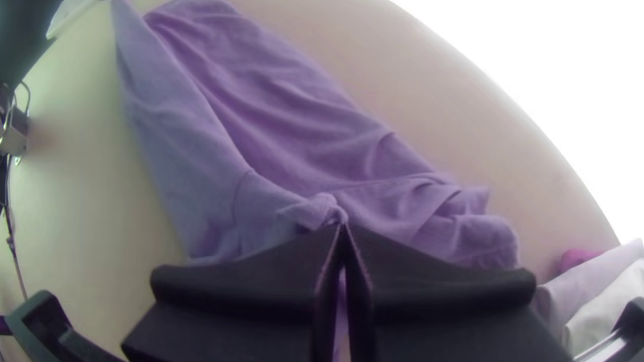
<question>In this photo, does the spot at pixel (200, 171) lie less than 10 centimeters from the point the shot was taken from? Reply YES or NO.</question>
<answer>NO</answer>
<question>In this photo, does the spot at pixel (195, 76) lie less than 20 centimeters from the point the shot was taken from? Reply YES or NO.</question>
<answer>NO</answer>
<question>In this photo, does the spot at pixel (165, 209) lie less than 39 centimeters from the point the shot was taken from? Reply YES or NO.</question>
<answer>YES</answer>
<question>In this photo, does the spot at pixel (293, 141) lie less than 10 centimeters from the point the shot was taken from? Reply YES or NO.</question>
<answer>NO</answer>
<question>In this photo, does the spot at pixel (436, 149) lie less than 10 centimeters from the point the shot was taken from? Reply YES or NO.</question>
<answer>NO</answer>
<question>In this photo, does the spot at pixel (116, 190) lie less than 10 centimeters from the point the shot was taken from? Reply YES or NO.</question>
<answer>NO</answer>
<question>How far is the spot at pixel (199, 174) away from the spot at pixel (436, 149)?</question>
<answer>22.3 centimeters</answer>
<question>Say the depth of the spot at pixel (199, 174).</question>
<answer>19.3 centimeters</answer>
